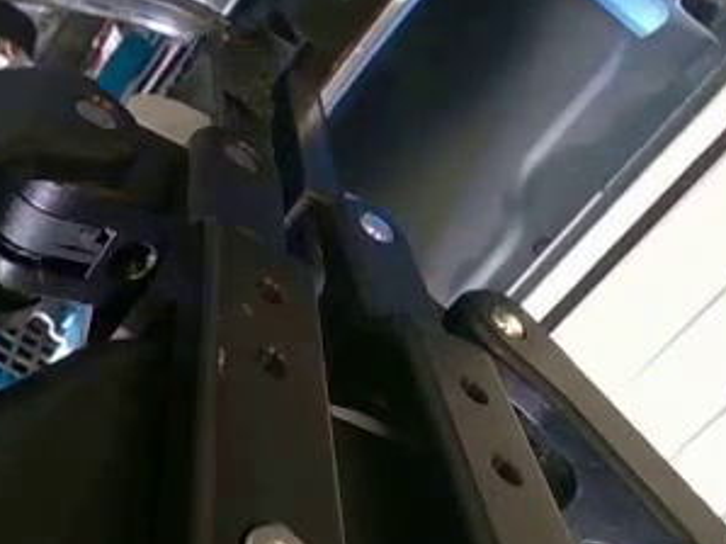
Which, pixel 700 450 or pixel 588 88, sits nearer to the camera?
pixel 588 88

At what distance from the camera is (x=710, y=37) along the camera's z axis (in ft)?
0.544

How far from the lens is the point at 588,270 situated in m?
0.168

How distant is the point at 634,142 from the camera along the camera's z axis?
0.562ft

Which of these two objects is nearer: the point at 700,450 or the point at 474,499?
the point at 474,499

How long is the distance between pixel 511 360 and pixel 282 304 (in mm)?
34

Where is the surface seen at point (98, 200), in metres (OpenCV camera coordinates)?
(-0.029, -0.008, 0.101)

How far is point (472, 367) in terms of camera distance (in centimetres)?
9.9

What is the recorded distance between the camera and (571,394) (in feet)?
0.375

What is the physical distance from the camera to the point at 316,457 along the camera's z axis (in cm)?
7.8

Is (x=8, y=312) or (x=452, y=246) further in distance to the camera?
(x=452, y=246)

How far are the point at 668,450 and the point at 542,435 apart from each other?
318 mm

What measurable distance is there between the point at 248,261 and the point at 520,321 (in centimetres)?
4.2

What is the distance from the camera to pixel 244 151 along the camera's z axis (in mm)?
120

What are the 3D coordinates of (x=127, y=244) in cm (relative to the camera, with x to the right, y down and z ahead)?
(-2.6, -0.3, 10.5)

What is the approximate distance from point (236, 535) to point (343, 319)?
46 mm

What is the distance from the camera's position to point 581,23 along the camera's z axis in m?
0.212

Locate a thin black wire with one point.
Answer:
[142, 3]
